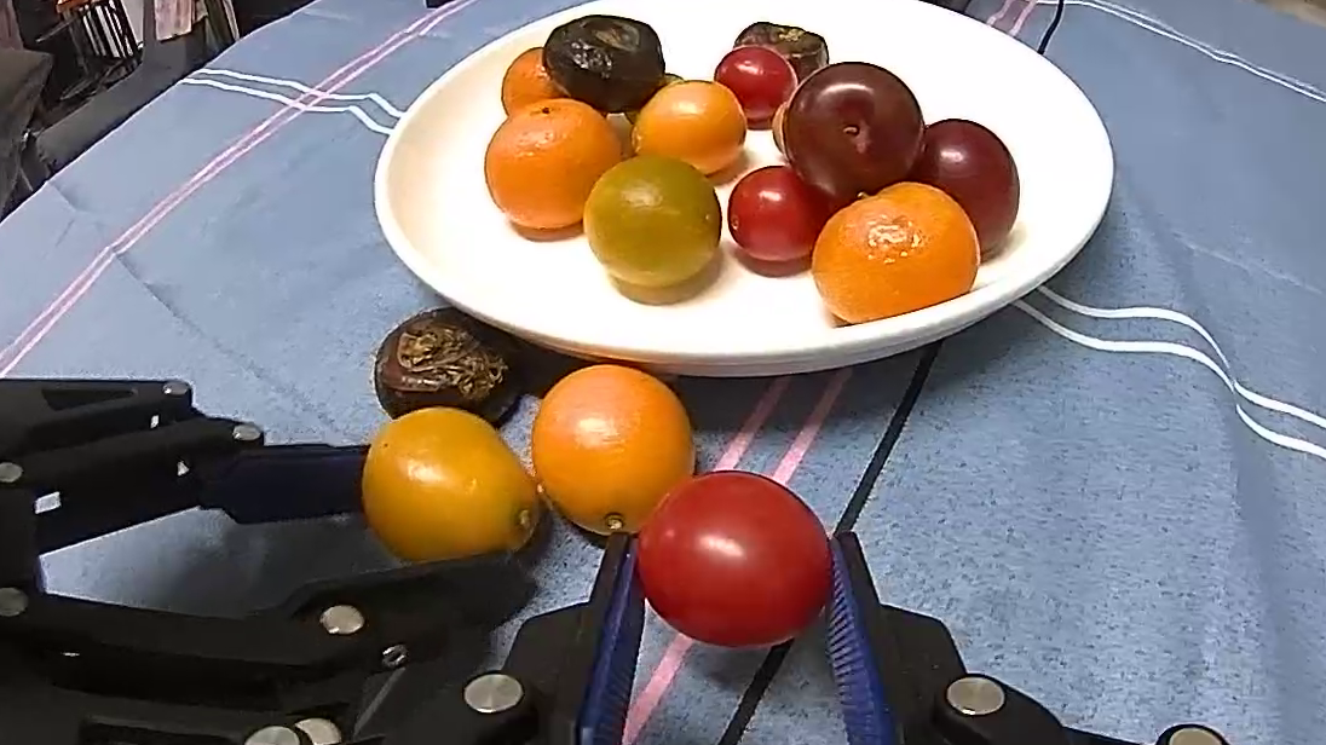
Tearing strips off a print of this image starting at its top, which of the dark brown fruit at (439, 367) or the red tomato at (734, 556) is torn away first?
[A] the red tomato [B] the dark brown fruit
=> B
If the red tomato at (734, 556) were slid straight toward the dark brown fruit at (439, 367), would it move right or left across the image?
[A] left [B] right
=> A
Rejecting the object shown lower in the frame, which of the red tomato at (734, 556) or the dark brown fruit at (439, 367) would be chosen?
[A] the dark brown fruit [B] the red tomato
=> A
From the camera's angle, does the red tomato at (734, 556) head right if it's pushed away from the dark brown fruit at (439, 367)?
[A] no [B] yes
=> B
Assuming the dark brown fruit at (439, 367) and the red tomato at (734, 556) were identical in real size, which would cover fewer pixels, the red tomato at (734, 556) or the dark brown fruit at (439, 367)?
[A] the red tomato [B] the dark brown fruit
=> B
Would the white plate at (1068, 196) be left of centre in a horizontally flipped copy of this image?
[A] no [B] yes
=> B
